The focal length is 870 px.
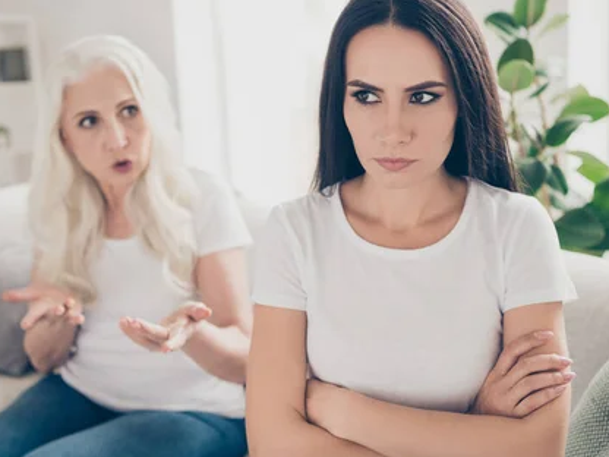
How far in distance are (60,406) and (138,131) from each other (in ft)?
1.85

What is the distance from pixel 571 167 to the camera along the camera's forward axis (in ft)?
8.25

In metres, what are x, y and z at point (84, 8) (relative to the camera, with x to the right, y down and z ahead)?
(-1.12, -1.12, 4.41)

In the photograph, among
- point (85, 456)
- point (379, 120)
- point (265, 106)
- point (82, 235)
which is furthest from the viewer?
point (265, 106)

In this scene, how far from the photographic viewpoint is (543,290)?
110 cm

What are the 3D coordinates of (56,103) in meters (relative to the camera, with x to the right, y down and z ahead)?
(-0.49, -0.25, 1.71)

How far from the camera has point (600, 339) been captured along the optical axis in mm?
1405

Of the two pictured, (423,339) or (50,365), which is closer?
(423,339)

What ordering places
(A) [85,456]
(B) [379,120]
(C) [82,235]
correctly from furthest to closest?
1. (C) [82,235]
2. (A) [85,456]
3. (B) [379,120]

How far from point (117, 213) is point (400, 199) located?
801 millimetres

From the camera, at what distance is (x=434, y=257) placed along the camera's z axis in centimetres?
115

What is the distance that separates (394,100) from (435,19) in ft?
0.37

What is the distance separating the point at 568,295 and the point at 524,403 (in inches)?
6.2

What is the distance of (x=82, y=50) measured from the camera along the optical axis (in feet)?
5.55

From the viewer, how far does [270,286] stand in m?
1.18

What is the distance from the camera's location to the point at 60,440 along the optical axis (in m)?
1.55

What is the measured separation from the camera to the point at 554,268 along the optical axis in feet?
3.66

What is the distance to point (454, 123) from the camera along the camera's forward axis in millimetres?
1125

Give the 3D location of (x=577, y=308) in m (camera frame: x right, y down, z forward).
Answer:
(0.45, 0.13, 1.45)

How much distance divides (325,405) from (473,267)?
263 mm

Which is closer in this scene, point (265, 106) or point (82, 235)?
point (82, 235)

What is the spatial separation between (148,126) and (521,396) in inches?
38.5

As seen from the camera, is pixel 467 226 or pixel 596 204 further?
pixel 596 204
